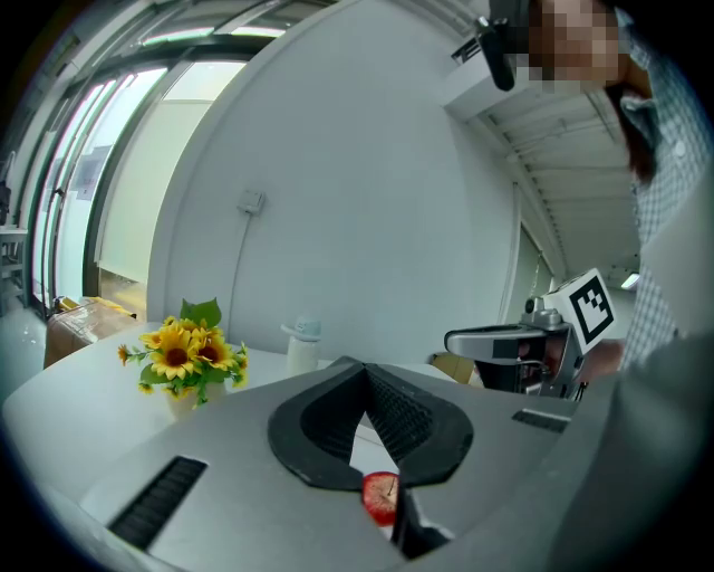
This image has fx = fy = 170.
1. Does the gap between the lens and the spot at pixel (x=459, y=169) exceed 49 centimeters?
yes
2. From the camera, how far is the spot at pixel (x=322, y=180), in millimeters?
603 millimeters
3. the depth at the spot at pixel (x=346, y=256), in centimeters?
67.8 centimeters
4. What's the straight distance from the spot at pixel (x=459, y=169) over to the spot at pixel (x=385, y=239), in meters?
0.758 meters
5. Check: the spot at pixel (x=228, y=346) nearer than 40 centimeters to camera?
yes
